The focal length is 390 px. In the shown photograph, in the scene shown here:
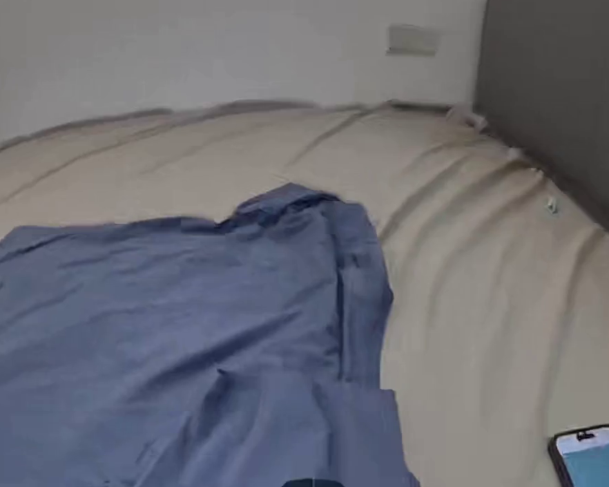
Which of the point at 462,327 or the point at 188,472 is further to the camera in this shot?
the point at 462,327

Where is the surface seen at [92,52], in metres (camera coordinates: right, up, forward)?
(-0.795, 0.770, 1.285)

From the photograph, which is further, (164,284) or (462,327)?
(164,284)

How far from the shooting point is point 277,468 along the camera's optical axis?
25.6 cm

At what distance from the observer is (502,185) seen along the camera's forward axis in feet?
2.432

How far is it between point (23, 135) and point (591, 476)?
200.9 cm

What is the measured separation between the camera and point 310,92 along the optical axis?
140.1 centimetres

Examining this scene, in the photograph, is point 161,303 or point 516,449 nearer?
point 516,449

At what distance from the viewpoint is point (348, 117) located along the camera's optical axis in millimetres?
1191

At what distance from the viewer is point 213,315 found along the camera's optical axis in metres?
0.413

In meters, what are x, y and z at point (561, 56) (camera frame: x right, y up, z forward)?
(0.599, 0.483, 0.760)

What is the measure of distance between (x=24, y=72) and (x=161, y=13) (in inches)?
25.20

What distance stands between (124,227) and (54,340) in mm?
249

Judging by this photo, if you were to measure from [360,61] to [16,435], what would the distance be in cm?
142.7

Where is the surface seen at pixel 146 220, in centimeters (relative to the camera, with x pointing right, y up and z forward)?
(-24.7, 4.3, 59.1)

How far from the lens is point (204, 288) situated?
45.4 cm

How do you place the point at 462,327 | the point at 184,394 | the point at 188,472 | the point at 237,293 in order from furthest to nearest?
the point at 237,293 → the point at 462,327 → the point at 184,394 → the point at 188,472

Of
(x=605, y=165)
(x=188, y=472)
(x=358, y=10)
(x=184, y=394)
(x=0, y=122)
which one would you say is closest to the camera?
(x=188, y=472)

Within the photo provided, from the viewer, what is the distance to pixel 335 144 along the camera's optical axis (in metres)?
0.942

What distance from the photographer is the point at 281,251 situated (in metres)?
0.509

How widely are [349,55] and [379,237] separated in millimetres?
1027

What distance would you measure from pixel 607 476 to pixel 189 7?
1587 mm

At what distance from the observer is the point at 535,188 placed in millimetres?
754
